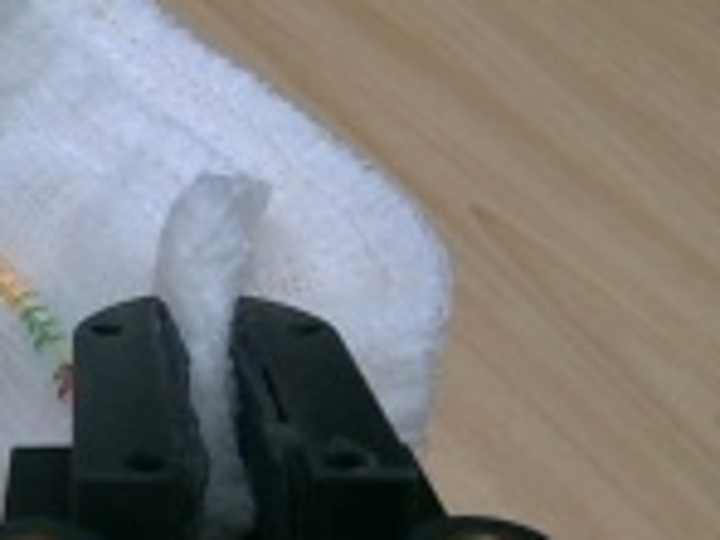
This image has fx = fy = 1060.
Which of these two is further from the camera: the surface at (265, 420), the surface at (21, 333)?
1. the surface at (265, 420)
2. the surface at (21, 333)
2
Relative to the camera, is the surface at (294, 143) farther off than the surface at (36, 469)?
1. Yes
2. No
1
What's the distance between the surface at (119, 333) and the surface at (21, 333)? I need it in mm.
17 mm.
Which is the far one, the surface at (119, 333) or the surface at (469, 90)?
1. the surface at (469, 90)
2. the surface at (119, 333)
1
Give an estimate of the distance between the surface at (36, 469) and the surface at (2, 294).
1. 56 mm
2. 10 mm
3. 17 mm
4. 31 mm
4
